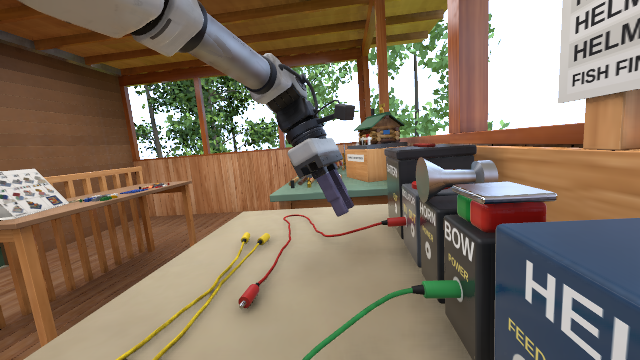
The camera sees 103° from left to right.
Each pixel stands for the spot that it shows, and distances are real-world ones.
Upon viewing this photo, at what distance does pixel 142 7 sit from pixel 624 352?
32.9 centimetres

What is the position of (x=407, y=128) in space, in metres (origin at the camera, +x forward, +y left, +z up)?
(11.004, -3.762, 2.214)

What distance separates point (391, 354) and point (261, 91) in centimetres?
35.4

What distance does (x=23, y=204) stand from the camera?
150.4cm

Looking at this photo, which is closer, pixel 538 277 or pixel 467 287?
pixel 538 277

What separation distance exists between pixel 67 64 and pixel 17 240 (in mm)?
3444

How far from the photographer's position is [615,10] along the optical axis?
0.238 metres

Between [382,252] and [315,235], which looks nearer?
[382,252]

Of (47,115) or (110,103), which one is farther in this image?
(110,103)

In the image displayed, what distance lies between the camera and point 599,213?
271 mm

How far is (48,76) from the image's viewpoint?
128.85 inches

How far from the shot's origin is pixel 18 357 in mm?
1418

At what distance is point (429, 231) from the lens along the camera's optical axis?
0.304 m

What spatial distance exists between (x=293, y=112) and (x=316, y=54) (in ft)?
12.949

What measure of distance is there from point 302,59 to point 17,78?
11.307 ft

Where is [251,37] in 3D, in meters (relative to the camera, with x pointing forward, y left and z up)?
(3.367, 0.901, 1.875)

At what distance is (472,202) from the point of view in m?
0.213

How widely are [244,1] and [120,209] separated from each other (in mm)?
2479

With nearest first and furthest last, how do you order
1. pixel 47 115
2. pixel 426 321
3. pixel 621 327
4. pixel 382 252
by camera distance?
pixel 621 327, pixel 426 321, pixel 382 252, pixel 47 115

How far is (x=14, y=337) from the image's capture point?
62.58 inches

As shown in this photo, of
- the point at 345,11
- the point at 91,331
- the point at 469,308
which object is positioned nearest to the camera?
the point at 469,308

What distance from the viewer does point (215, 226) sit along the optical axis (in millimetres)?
3646

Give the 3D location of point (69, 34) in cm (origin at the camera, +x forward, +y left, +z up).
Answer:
(297.8, 291.5, 169.3)
